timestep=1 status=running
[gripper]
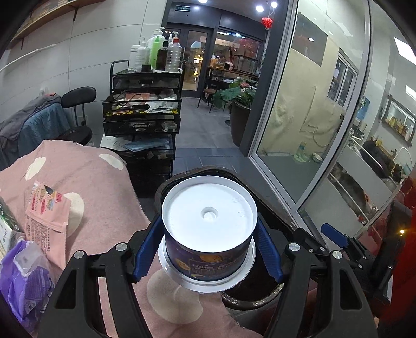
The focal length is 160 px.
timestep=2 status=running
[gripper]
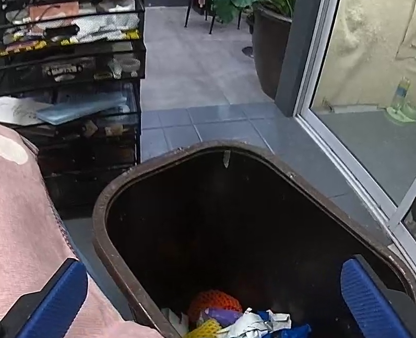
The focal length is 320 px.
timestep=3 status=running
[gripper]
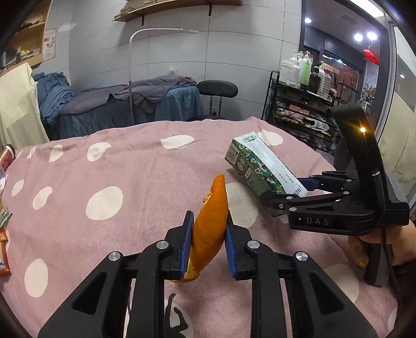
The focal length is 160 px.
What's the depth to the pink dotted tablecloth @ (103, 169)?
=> 265 mm.
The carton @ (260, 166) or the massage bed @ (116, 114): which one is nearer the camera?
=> The carton.
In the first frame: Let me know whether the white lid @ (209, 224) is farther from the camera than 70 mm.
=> Yep.
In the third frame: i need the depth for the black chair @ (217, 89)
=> 1111 mm.
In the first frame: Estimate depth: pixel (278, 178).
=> 1421 mm.
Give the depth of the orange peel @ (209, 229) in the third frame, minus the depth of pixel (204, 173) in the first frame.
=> -287 mm.
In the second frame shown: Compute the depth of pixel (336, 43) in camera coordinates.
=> 1407 mm.
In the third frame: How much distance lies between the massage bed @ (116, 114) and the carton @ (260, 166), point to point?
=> 914 mm.
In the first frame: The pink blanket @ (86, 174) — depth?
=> 211 mm.
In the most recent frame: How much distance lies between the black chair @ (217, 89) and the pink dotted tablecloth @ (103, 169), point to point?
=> 1098 mm.
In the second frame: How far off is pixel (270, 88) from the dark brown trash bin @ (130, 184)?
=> 1872 mm.
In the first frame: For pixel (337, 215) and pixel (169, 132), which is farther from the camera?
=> Pixel (337, 215).
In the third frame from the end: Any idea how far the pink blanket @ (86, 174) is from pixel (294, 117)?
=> 1858 mm.
